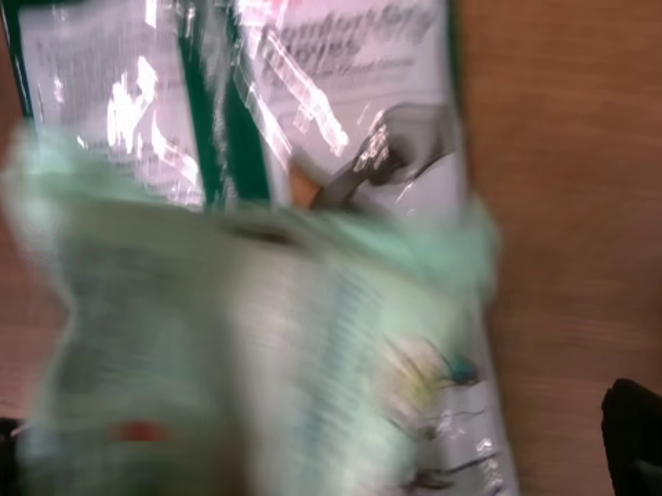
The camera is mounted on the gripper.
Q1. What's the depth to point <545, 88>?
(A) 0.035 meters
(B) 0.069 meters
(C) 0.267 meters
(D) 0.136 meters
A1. D

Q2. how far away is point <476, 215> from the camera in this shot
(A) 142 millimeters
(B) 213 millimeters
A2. A

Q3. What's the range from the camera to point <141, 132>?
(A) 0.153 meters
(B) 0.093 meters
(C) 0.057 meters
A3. A

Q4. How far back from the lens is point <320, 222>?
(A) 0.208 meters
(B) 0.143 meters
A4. B

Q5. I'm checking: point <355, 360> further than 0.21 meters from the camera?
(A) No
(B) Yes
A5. A

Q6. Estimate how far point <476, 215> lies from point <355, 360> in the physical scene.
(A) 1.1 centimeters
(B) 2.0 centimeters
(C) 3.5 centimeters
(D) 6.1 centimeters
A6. D

